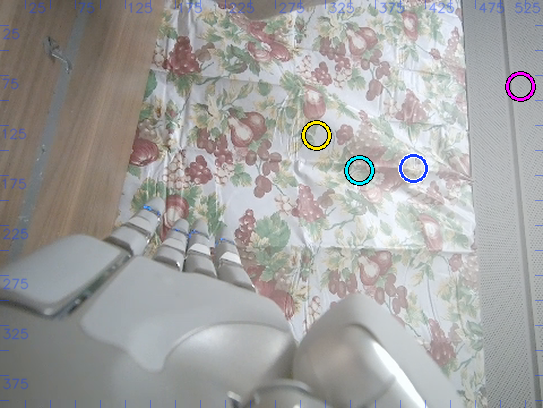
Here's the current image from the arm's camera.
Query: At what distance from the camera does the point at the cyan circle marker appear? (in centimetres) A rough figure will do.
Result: Estimated at 66 cm.
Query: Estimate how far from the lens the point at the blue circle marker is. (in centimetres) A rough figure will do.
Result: 68 cm from the camera.
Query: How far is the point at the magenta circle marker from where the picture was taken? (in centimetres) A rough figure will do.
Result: Close to 132 cm.
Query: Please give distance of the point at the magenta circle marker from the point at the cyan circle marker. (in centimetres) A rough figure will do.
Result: Straight line: 121 cm.
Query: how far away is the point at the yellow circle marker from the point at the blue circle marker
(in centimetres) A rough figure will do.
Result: Estimated: 26 cm.
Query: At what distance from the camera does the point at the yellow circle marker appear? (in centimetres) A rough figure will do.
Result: 62 cm.
